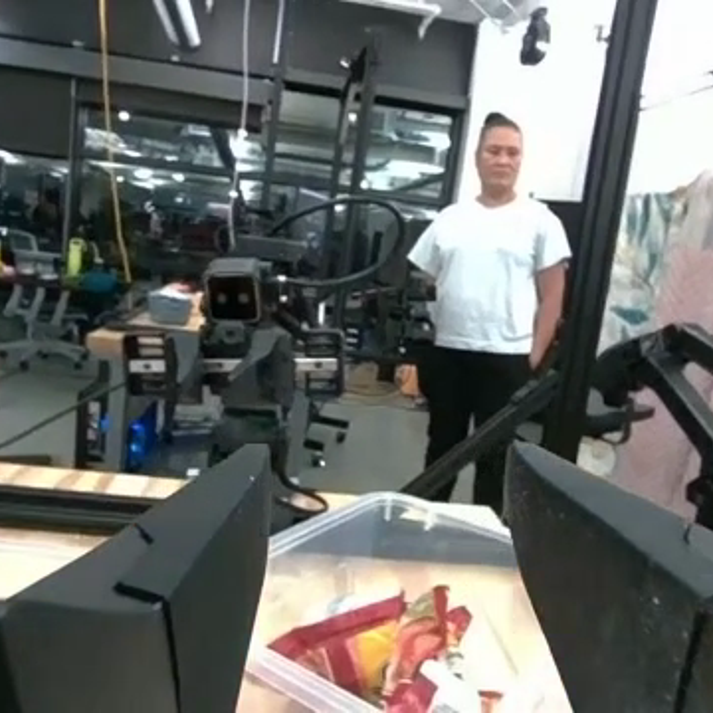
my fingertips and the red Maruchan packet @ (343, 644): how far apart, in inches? about 12.4 in
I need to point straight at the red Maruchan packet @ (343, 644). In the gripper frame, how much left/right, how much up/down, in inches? 0.1 in left and 9.3 in down
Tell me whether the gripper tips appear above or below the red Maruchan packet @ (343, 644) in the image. above
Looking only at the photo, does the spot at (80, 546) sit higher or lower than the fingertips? lower
